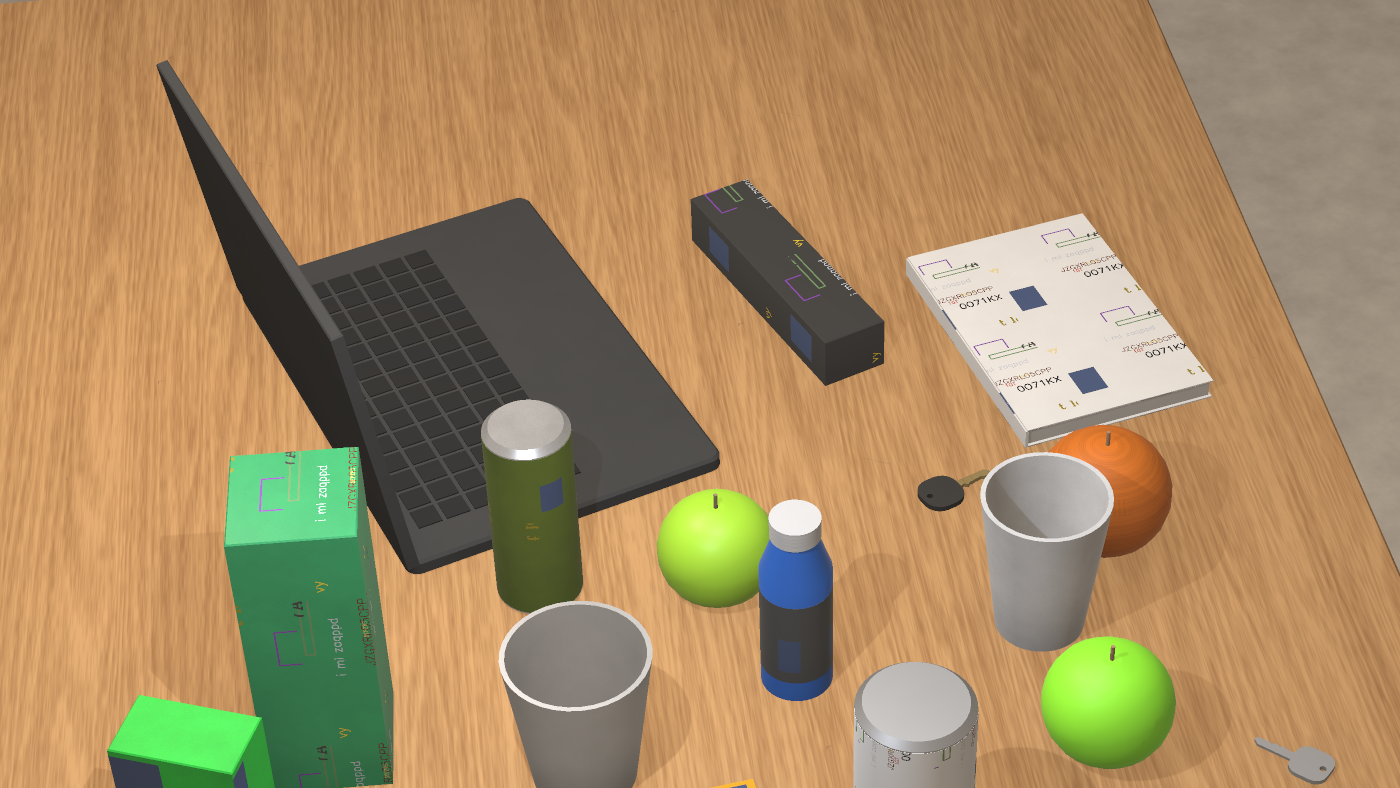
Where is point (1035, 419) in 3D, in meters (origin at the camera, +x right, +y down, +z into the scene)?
(0.216, 0.016, 1.877)

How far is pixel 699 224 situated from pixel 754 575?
1.215 ft

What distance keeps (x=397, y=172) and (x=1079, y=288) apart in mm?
510

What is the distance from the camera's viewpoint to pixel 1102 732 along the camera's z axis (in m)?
1.624

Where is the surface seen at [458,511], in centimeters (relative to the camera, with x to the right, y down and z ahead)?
(-15.2, 7.4, 182.9)

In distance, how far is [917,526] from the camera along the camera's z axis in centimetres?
182.5

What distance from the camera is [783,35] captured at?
2250mm

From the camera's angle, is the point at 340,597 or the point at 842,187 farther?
the point at 842,187

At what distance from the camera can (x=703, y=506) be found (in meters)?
1.746

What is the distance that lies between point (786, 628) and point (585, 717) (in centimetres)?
14.9

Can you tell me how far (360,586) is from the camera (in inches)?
61.83

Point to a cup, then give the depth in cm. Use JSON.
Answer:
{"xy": [1044, 569], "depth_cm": 168.3}

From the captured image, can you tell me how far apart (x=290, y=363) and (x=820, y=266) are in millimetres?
361

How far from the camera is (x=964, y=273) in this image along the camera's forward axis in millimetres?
1995

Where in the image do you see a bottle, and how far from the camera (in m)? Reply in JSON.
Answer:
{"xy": [796, 604], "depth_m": 1.662}

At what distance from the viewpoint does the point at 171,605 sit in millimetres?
1791

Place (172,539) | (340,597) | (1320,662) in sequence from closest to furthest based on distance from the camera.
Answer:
(340,597) → (1320,662) → (172,539)

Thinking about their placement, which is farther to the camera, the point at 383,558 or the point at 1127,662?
the point at 383,558

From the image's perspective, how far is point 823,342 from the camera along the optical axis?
1.908m
